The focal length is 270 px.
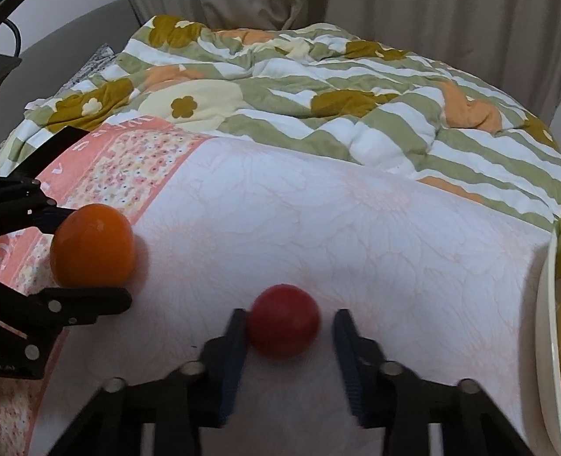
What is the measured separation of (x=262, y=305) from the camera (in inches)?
4.30

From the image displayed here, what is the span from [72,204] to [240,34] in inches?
34.84

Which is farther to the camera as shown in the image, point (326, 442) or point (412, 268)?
point (412, 268)

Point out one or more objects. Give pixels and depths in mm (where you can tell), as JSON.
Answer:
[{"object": "green-striped quilt", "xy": [332, 83], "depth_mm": 631}, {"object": "small red fruit", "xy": [284, 326], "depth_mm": 102}, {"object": "cream oval bowl", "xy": [547, 346]}, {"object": "orange", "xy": [91, 250], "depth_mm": 113}]

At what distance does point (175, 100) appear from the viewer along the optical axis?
57.6 cm

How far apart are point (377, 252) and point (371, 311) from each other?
35mm

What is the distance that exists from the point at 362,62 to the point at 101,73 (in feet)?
3.103

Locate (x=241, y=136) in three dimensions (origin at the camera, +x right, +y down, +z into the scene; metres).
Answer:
(-0.076, -0.179, 0.502)

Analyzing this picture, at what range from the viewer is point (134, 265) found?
5.82 inches

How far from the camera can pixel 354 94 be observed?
542mm

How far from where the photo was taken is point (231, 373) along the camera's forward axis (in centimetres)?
8.2

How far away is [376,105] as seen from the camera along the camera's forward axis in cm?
50.4

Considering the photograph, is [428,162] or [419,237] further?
[428,162]

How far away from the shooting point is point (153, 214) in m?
0.173

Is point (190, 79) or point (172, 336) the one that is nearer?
point (172, 336)

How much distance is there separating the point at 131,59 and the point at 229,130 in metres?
0.679

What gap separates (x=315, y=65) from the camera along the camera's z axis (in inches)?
27.94

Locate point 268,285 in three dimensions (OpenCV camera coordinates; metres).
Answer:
(-0.006, 0.030, 0.137)
